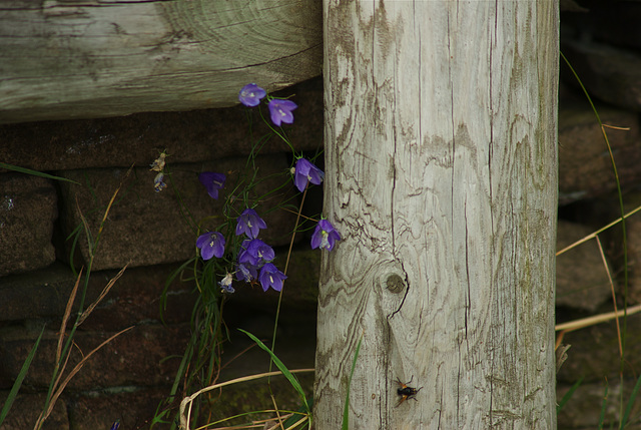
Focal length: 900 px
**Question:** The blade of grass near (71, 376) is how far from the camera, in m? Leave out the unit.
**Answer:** 0.673

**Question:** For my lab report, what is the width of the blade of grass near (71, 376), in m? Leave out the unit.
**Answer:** 0.004

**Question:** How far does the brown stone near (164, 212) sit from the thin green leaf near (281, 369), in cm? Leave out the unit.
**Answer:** 19.1

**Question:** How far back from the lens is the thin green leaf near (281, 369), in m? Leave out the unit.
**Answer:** 0.650

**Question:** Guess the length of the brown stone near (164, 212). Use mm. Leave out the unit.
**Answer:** 194

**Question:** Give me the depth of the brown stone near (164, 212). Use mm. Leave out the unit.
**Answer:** 764

